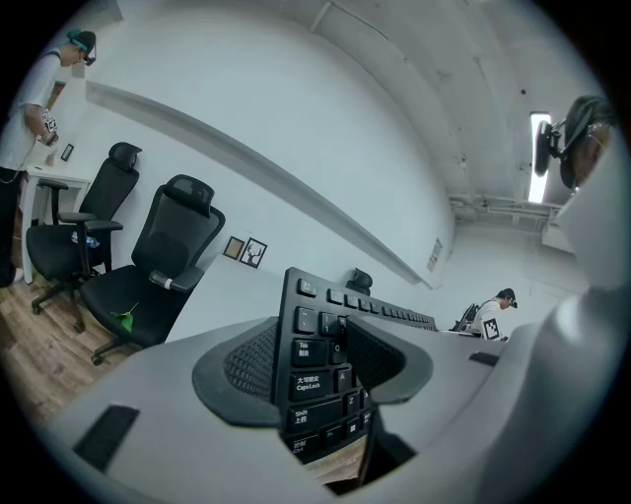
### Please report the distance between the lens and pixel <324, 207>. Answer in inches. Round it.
39 in.

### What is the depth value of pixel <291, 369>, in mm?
79 mm.

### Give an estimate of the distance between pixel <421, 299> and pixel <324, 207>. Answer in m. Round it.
2.51 m.

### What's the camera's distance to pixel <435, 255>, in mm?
1913 mm.

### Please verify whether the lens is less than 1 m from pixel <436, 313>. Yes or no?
No.

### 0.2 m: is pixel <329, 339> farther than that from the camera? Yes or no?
No.

